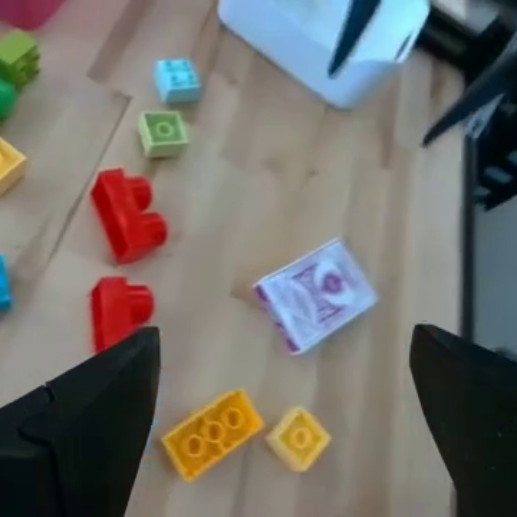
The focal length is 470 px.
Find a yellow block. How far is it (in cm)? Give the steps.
Position in the image: (224, 424)
Edges: (172, 461), (251, 406)
Size in the image = sqrt((251 - 172)^2 + (461 - 406)^2) = 96 px
True size: about 6.4 cm
Distance = focal length * true size / size in the image = 470 * 6.4 / 96 = 31.3 cm
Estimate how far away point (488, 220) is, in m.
1.835
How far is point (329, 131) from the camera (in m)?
0.483
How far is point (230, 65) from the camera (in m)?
0.466
